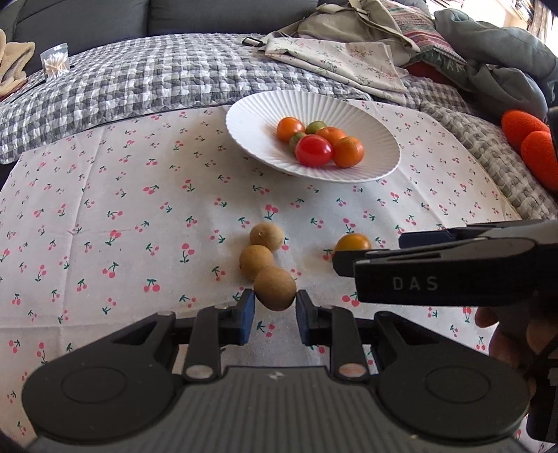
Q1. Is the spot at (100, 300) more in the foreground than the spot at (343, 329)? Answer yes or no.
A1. No.

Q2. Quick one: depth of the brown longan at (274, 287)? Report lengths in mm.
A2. 149

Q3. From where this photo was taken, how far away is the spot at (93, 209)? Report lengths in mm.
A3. 226

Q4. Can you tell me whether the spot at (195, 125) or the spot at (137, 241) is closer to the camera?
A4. spot at (137, 241)

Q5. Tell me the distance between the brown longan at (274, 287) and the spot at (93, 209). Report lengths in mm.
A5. 217

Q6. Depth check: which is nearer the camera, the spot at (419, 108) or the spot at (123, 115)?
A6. spot at (123, 115)

